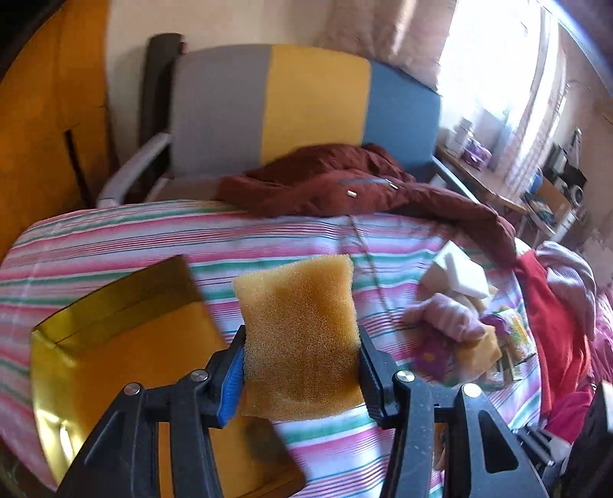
Check which of the yellow sponge located at (299,310) and the dark red garment located at (309,182) is farther from the camera.
dark red garment
Tell me the width of the yellow sponge located at (299,310) in the real world. (in cm) Just the number.
5.2
